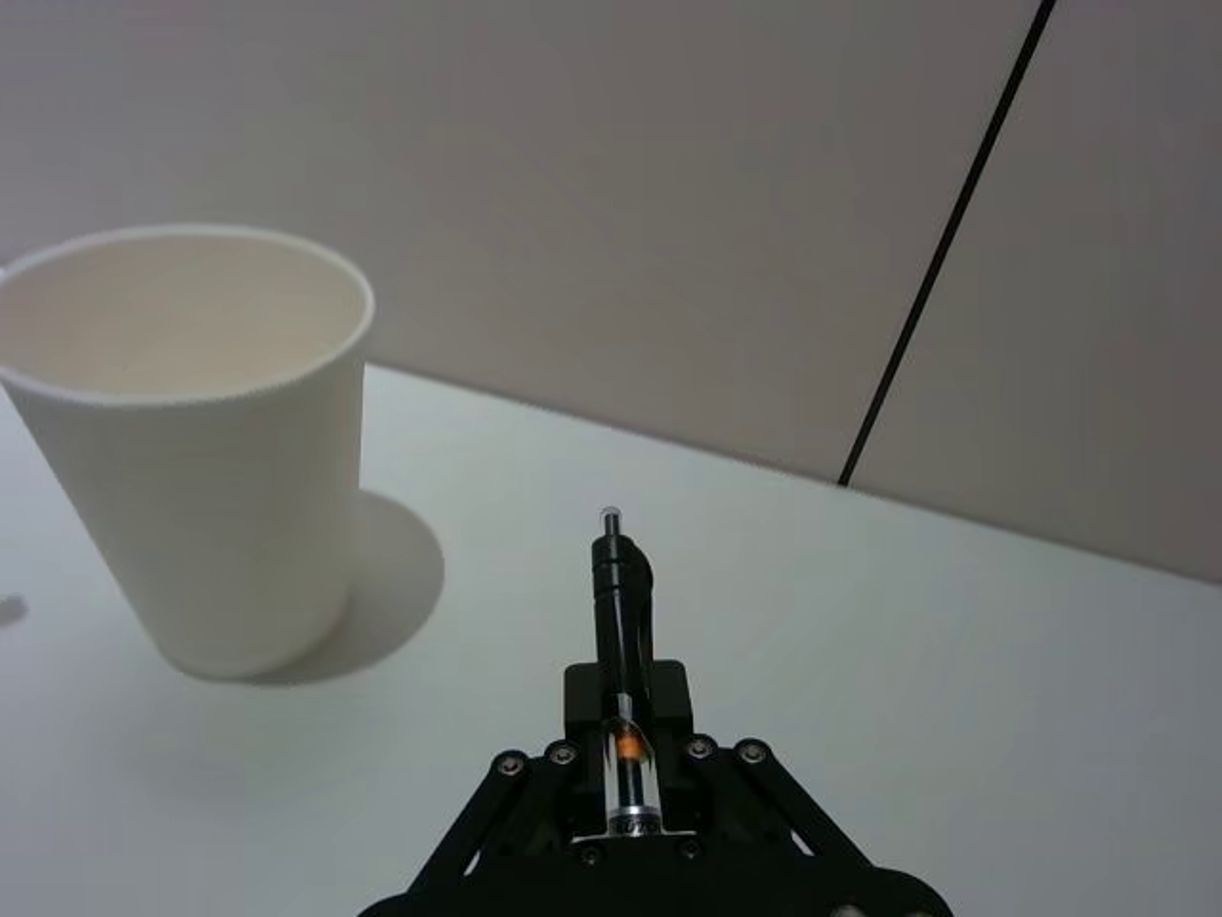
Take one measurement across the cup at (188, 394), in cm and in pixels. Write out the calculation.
Real size: about 13.7 cm
Edge pixels: (188, 226), (188, 671)
Size in pixels = 671 - 226 = 445 px
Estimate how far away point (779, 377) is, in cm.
32.5
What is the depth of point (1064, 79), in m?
0.234
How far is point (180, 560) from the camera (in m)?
0.202
